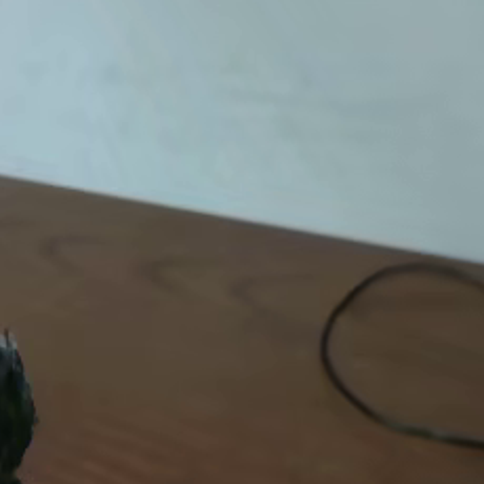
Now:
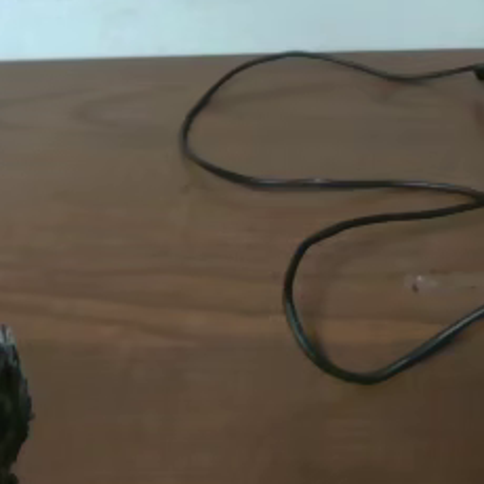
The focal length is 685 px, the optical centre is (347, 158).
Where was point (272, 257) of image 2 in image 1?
out of view
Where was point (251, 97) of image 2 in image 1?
[390, 306]
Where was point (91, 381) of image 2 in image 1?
out of view
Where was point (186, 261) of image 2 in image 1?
out of view
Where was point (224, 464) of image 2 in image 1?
out of view
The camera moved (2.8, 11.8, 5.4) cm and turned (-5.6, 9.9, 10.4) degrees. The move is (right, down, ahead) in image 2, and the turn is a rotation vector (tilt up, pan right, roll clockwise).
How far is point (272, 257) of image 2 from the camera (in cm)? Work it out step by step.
Match in image 1: out of view, so can't triangulate
Depth by eye: about 37.9 cm
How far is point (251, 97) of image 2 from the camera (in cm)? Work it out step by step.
Match in image 1: (390, 306)
Lens distortion: small
Corrected for the turn = (390, 306) rotated by (5.6, -9.9, -10.4) degrees = (292, 238)
Disparity in y = 238 - 97 = 141 px
Pixels from centre = 238 - 158 = 80 px
Depth = (focal length * move down - pixels from centre * move ahead) / disparity = (685 * 11.8 - 80 * 5.4) / 141 = (8083 - 432) / 141 = 7651 / 141 = 54.3 cm
